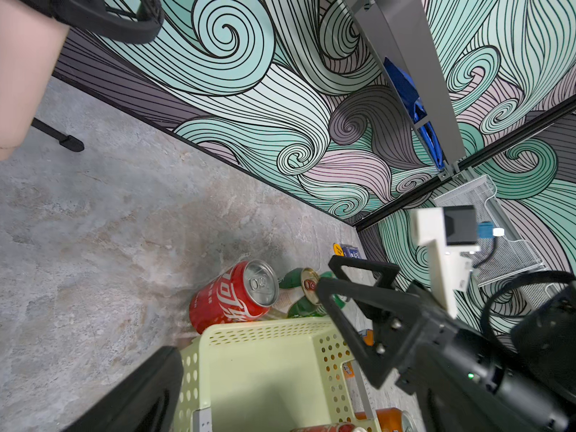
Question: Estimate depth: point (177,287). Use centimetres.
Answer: I'd estimate 33.0 cm.

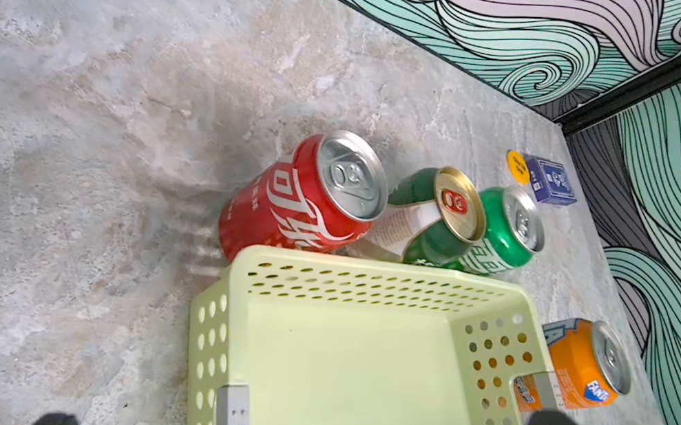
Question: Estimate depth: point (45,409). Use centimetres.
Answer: I'd estimate 23.2 cm.

